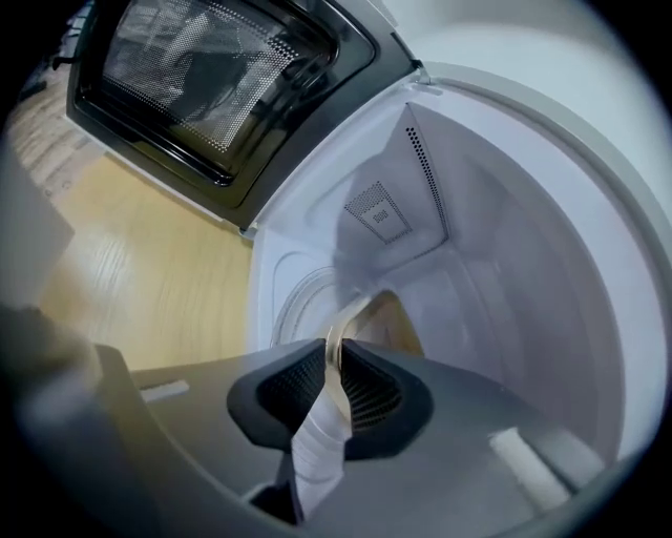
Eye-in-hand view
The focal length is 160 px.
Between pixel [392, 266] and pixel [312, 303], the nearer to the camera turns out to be pixel [312, 303].
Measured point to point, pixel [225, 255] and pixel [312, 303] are 12 cm apart.
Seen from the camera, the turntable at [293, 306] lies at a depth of 16 cm.
